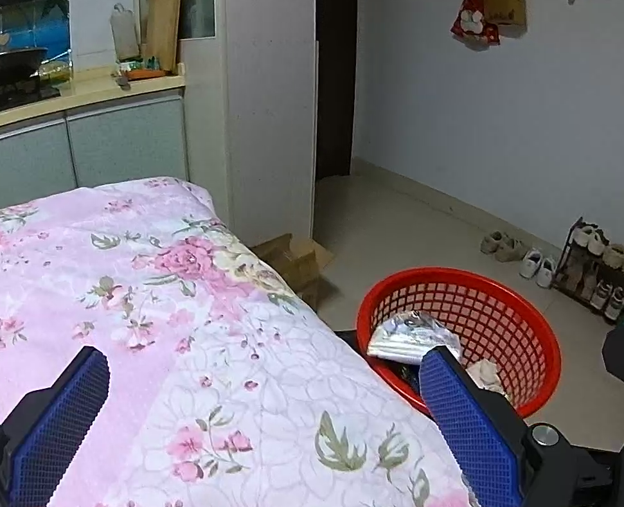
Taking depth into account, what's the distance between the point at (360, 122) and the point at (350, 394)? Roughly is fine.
2429 mm.

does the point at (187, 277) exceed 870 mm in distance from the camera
No.

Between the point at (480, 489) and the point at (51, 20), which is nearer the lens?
The point at (480, 489).

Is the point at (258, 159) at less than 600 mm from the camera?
No.

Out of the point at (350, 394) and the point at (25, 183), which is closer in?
The point at (350, 394).

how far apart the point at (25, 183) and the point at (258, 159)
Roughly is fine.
703 mm.

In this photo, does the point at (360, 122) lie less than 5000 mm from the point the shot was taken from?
Yes.

